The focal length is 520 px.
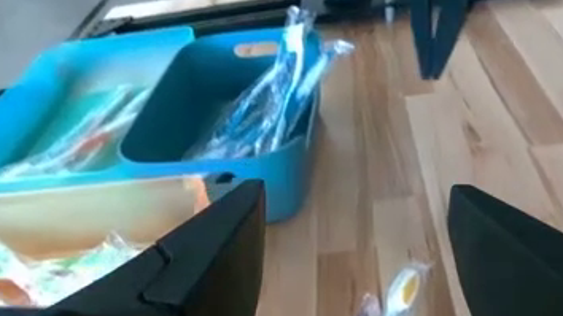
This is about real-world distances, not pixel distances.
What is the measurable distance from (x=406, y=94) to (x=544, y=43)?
175 millimetres

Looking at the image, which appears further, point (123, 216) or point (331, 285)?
point (123, 216)

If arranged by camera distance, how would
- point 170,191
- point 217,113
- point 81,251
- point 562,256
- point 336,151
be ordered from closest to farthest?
1. point 562,256
2. point 170,191
3. point 81,251
4. point 336,151
5. point 217,113

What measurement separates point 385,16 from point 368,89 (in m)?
0.177

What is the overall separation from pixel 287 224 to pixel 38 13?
385.8 centimetres

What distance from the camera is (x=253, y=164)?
1.195 feet

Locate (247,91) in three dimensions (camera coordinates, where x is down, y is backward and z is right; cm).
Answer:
(-6.5, -50.2, -3.2)

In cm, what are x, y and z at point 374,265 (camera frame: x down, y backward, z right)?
(7.6, -36.6, 6.6)

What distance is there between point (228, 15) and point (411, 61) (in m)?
0.301

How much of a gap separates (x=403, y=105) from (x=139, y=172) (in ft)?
0.870

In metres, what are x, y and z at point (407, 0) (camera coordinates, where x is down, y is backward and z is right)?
(-0.077, -0.246, 0.062)

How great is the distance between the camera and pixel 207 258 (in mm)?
73

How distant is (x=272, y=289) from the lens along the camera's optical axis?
1.211 feet

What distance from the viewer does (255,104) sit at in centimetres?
48.7

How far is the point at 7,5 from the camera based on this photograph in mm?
4009

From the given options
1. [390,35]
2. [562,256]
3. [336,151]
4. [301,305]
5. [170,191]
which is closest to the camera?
[562,256]

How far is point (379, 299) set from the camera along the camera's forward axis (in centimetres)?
34.4

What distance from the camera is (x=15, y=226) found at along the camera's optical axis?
42.0 centimetres

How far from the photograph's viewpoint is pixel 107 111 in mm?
587

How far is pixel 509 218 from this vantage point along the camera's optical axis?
8.5 cm

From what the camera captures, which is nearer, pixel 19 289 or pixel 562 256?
pixel 562 256

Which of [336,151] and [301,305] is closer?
[301,305]

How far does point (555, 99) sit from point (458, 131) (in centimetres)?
10.2
